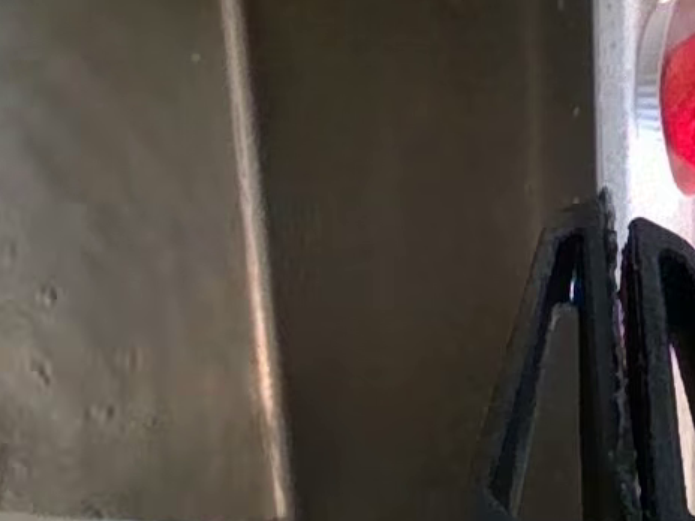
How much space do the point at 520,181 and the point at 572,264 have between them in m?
0.374

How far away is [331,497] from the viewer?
0.583 meters

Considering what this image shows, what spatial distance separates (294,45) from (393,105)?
0.068 m

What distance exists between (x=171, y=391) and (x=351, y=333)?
0.329 feet

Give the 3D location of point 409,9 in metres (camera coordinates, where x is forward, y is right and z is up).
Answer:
(0.499, 0.034, 0.128)

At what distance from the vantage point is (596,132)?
461mm

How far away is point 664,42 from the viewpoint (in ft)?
1.544

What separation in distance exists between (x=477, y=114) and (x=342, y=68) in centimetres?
8.2

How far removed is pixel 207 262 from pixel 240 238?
2.7cm

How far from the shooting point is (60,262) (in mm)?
479

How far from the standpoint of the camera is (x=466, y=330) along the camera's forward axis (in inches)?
20.32

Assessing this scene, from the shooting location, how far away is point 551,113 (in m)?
0.469

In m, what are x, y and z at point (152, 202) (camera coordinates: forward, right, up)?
(0.522, -0.096, 0.029)

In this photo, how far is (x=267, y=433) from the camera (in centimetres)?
59.0

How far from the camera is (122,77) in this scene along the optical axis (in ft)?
1.661

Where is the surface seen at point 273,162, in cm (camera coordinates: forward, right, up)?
(56.1, -3.8, 5.5)

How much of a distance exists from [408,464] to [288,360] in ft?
0.307

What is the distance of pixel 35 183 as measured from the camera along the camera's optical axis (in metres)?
0.467
